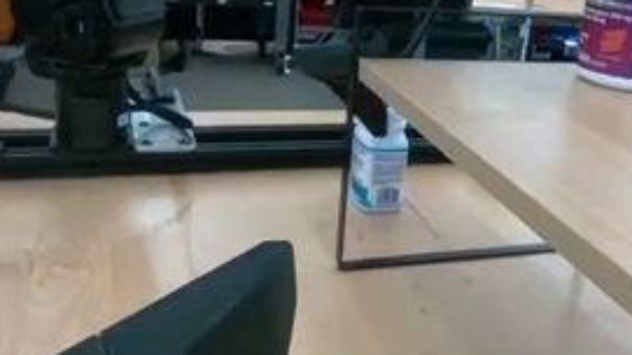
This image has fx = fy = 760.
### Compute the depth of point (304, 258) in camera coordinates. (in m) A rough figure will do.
0.54

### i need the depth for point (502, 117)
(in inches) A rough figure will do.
15

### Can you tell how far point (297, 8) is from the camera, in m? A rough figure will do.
3.77

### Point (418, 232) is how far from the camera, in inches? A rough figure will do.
23

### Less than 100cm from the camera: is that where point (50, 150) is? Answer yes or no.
yes

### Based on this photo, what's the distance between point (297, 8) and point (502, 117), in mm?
3496

